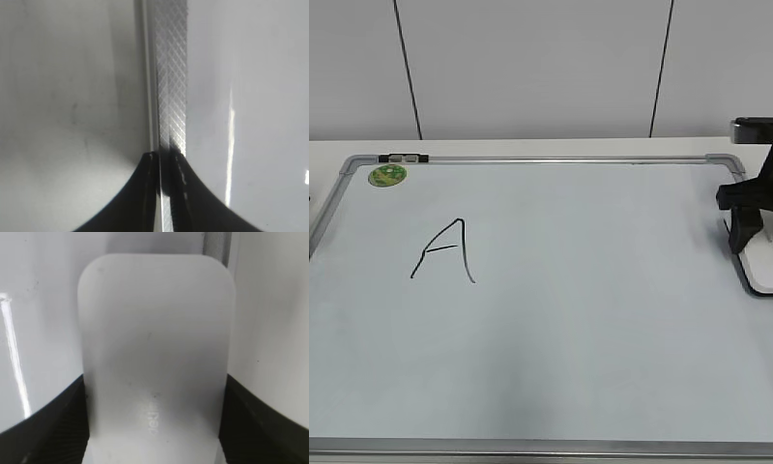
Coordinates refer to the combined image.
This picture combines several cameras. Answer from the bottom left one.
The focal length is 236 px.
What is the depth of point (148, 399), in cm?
10.1
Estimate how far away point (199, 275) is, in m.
0.087
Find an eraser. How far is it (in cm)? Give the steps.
Pixel: (154, 339)
Endpoints: (83, 358), (227, 358)
Size in pixels = 227 - 83 = 144 px
Real size: about 5.9 cm
Distance = focal length * real size / size in pixels = 236 * 5.9 / 144 = 9.7 cm
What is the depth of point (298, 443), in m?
0.063
